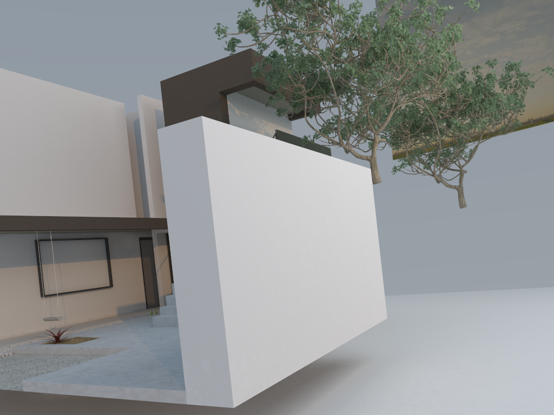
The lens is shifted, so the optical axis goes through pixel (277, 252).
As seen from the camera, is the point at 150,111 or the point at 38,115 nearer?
the point at 38,115

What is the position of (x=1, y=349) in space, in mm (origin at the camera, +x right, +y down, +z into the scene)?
(-4854, 1709, 8428)

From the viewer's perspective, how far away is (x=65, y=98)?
38.5 feet

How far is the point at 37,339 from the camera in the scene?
9.33 meters

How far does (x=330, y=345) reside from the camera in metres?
5.54

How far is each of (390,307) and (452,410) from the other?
8.42m

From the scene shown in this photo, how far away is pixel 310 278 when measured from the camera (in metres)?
5.25

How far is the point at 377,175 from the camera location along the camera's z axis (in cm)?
941

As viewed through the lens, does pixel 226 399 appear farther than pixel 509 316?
No

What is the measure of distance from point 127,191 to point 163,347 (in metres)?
7.83

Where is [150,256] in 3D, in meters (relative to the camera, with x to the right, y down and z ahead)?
(-3.64, 0.11, 13.75)

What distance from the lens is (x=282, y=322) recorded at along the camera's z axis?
4.63 meters

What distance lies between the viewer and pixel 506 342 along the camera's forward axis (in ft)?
25.4

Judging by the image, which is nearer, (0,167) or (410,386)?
(410,386)

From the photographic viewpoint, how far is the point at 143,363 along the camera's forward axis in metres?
5.45

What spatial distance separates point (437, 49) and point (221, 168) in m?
6.09

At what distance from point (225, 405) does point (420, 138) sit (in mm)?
12754

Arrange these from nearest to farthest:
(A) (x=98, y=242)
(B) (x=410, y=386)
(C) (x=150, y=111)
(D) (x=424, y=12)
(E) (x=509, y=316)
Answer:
(B) (x=410, y=386)
(D) (x=424, y=12)
(E) (x=509, y=316)
(A) (x=98, y=242)
(C) (x=150, y=111)

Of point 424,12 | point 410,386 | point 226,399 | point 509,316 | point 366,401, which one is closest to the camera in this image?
point 226,399

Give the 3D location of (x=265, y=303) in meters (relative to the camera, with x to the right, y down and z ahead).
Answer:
(-0.11, 0.47, 4.39)

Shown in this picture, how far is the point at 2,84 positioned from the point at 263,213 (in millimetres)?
8873

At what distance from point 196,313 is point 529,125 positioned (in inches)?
707

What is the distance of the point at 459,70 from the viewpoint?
64.2 ft
